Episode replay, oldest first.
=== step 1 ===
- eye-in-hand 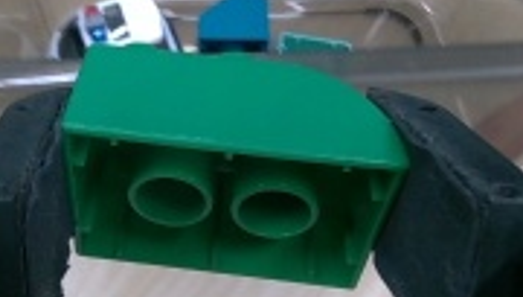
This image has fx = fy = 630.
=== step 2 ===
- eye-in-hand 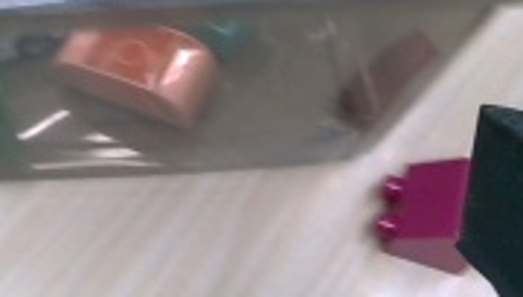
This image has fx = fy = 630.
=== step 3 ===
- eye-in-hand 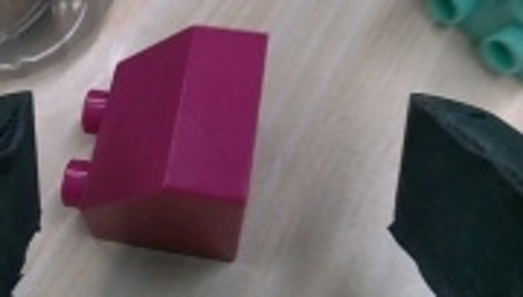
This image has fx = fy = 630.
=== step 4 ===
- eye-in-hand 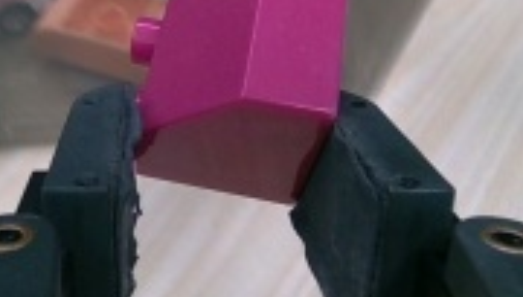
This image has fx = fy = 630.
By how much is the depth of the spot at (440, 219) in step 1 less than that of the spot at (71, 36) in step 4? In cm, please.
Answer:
9.8
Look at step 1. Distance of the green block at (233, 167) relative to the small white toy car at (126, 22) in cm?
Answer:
19.4
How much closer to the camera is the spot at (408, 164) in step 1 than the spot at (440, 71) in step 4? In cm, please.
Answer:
18.3
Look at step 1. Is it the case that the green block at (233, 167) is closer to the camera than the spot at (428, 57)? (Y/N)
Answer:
Y
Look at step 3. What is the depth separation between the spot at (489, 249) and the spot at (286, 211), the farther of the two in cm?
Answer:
4.9
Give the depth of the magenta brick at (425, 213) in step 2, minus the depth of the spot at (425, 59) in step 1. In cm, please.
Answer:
8.2
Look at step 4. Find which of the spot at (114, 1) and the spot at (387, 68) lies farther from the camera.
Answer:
spot at (387, 68)
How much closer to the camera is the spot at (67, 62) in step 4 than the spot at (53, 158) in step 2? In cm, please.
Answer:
3.9
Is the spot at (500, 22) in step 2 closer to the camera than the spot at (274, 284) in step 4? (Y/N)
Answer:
N
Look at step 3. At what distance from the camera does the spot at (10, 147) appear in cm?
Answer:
8.1
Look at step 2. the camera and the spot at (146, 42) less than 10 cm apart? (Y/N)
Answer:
N
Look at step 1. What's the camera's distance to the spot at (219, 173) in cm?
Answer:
9.8
